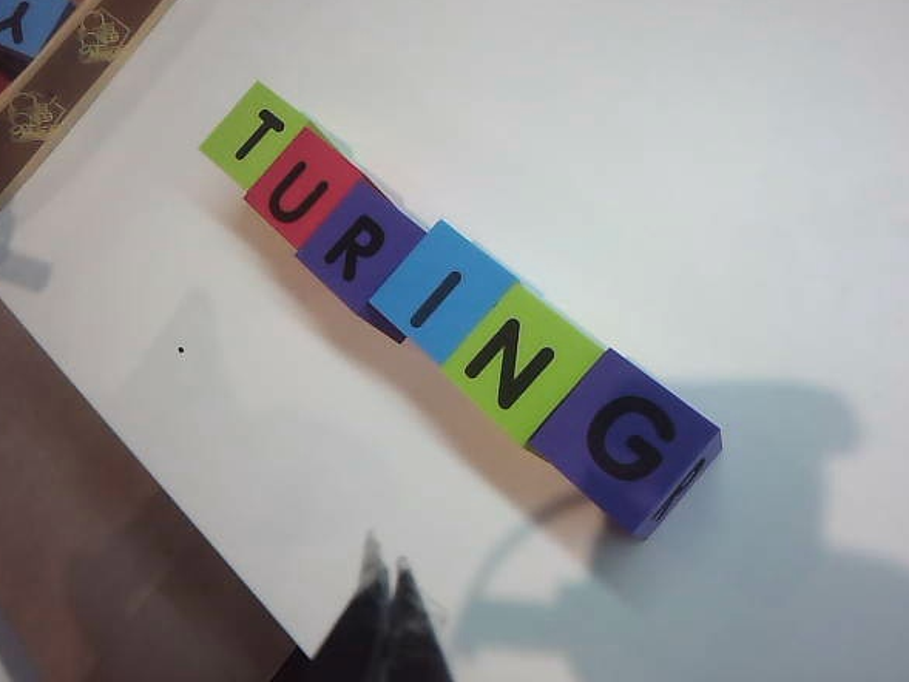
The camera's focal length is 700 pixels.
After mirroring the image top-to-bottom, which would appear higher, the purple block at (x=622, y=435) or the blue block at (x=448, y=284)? the purple block
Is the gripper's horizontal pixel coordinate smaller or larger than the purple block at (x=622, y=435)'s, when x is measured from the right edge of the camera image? larger
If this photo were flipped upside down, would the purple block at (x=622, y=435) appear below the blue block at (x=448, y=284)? no
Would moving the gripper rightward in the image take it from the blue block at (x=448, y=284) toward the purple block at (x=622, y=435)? yes
